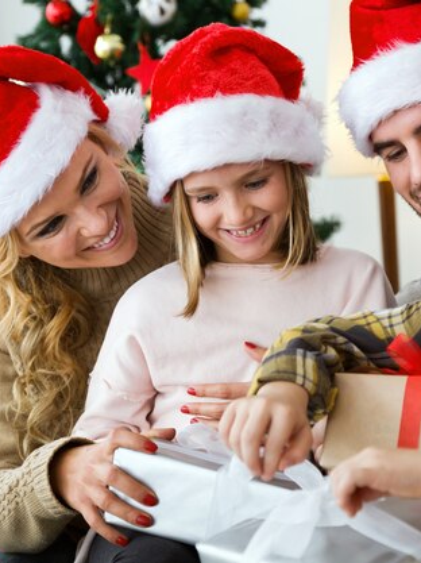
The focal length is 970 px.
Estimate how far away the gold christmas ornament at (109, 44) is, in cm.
281.2
